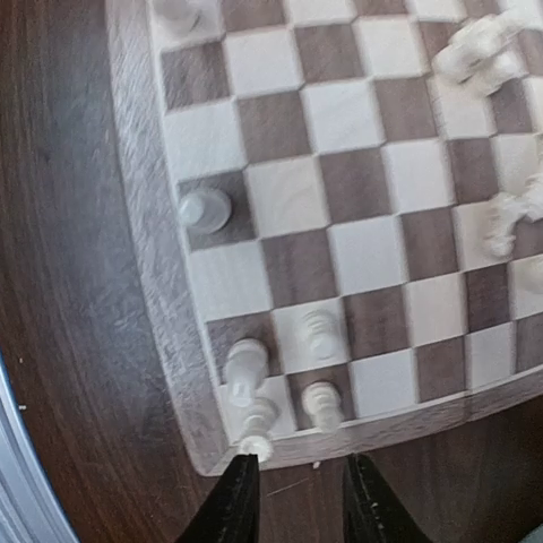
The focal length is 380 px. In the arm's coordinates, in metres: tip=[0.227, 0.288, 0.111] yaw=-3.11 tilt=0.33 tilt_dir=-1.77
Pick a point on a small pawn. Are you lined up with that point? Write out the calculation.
Small pawn: at (246, 370)
Spot straight below the gripper: (287, 376)
Offset right in the image ≈ -0.016 m
Offset up in the image ≈ 0.014 m
Image right, in the arm's axes = (cos(yaw), sin(yaw)) = (cos(-3.11), sin(-3.11)) = (-1.000, -0.032)
Image up, in the arm's axes = (-sin(yaw), cos(yaw)) = (0.032, -1.000)
Move = offset right × image right + offset up × image up = -0.016 × (-1.000, -0.032) + 0.014 × (0.032, -1.000) = (0.016, -0.013) m
Goal = tip + move = (0.227, 0.288) + (0.016, -0.013) = (0.243, 0.275) m
Distance to move = √(0.016² + (-0.013)²) = 0.021 m
Lined up (within 0.02 m)? 0.021 ≥ 0.02, so no
